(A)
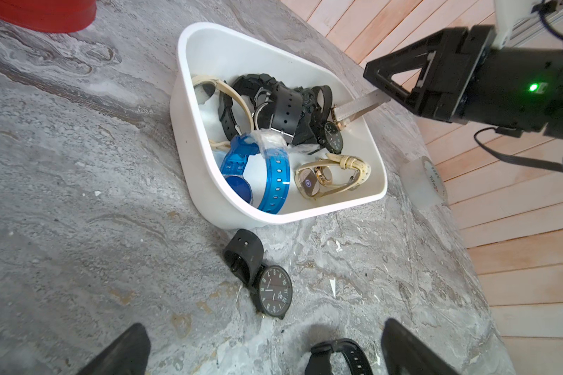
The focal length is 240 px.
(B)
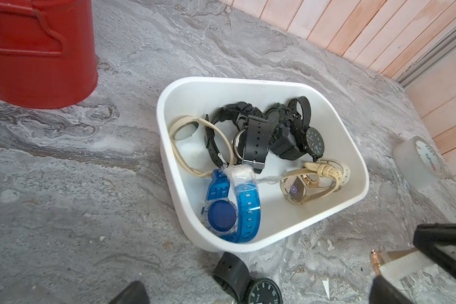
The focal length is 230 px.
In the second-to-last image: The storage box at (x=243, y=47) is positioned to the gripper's left.
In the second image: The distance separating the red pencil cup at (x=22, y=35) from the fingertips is 212 mm.
